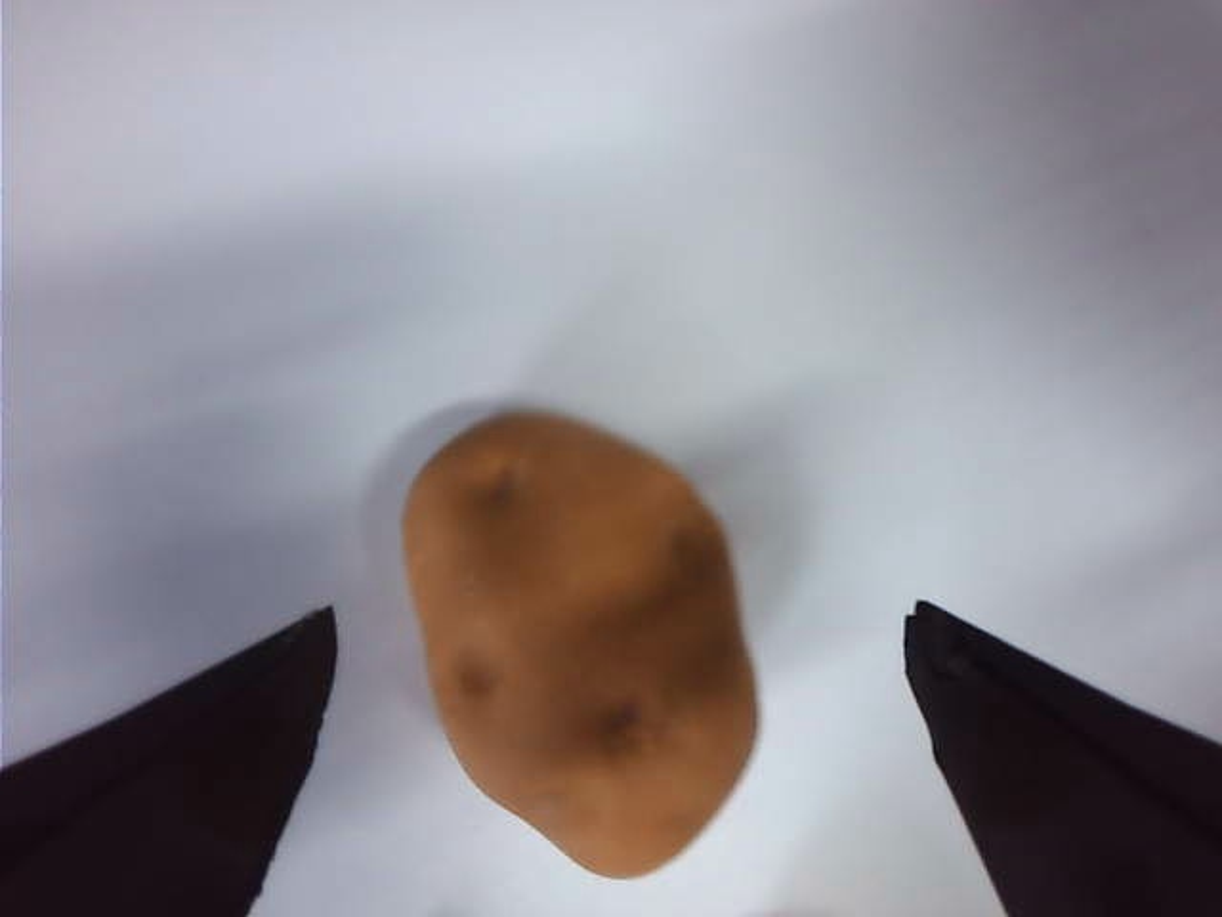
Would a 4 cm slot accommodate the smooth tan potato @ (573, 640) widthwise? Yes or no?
No.
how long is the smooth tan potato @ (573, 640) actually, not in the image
Approximately 9.3 cm.
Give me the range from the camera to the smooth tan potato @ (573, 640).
Approximately 15.8 cm.
